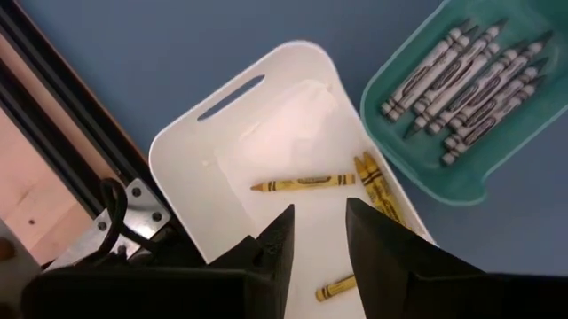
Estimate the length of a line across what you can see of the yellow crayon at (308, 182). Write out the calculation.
Actual size ≈ 9.0 cm
Edge pixels: (251, 188), (354, 179)
Apparent size = √((354 - 251)² + (188 - 179)²) = 103 px
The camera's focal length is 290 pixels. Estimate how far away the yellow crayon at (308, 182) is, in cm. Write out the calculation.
Distance = focal length × actual size / apparent size = 290 × 9.0 / 103 = 25.3 cm
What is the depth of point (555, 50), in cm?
20.3
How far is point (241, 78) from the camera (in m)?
0.177
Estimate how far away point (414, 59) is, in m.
0.218
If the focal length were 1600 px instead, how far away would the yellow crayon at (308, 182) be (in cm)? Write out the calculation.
Distance = focal length × actual size / apparent size = 1600 × 9.0 / 103 = 139.8 cm
